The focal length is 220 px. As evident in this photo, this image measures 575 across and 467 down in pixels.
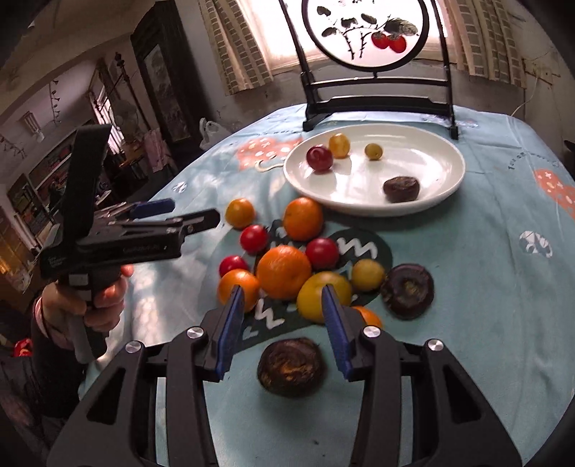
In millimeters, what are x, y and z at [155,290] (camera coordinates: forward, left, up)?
(246, 168, -73)

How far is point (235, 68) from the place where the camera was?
917 mm

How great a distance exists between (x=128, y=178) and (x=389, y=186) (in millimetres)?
3915

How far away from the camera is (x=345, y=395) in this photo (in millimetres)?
118

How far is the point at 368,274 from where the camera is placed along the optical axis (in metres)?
0.162

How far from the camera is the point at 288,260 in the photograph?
174mm

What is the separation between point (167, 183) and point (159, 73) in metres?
1.017

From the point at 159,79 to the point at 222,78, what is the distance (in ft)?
2.356

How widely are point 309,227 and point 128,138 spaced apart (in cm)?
313.9

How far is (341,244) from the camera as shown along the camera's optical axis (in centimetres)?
21.2

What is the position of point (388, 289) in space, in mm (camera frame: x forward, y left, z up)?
(151, -78, -41)

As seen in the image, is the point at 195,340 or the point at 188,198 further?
the point at 188,198

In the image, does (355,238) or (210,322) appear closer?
(210,322)

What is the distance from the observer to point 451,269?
0.155 meters

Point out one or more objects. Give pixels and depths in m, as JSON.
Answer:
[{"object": "dark wrinkled fruit", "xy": [401, 189], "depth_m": 0.206}, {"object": "yellow-green fruit", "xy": [373, 151], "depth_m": 0.294}, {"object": "small orange fruit", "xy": [339, 145], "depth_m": 0.320}, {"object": "red plum", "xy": [319, 157], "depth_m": 0.290}, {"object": "white plate", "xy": [446, 180], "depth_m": 0.221}]

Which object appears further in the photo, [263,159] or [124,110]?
[124,110]

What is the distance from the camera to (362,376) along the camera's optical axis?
0.208ft

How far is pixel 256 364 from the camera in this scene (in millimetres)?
152
